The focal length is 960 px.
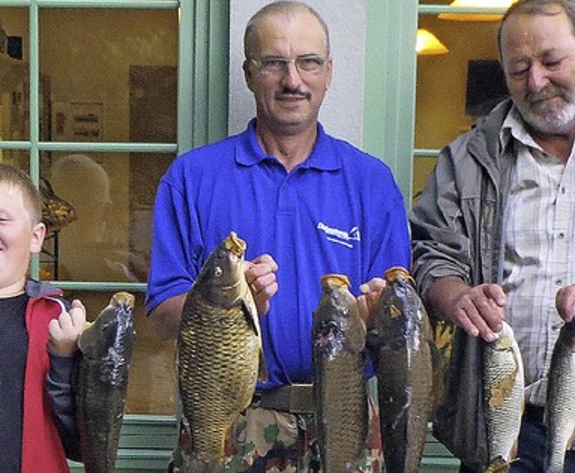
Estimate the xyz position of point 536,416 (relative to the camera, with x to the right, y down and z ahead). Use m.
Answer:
(0.76, 0.55, 2.92)

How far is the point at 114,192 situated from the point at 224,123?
56 centimetres

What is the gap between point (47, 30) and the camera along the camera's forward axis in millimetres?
3773

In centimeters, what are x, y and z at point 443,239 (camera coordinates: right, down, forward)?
(48, 1, 298)

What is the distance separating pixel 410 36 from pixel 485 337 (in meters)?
1.50

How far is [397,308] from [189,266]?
872 millimetres

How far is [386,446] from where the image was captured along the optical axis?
7.72ft

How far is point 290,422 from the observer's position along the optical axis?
2.85m

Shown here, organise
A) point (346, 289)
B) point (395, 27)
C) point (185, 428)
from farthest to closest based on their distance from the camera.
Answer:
point (395, 27) → point (185, 428) → point (346, 289)

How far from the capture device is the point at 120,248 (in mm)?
3838

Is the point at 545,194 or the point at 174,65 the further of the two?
the point at 174,65

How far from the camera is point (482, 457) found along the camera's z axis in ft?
9.54

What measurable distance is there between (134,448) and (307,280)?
130cm

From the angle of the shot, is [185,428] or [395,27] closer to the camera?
[185,428]

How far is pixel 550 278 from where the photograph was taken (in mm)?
2940

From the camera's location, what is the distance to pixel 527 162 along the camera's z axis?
2993mm

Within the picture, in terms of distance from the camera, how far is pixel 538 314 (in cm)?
294

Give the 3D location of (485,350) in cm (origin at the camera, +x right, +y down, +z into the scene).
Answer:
(52, 30, 252)

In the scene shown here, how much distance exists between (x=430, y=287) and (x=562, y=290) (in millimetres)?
413

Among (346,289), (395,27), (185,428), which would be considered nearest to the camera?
(346,289)

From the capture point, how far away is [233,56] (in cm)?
353

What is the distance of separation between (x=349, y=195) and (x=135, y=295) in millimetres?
1264

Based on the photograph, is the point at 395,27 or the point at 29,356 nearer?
the point at 29,356
